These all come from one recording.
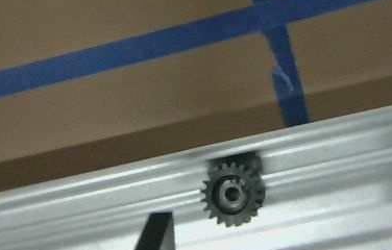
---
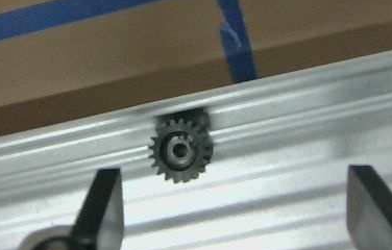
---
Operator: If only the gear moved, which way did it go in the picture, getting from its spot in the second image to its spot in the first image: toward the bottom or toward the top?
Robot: Toward the bottom
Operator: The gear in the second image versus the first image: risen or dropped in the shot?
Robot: Risen
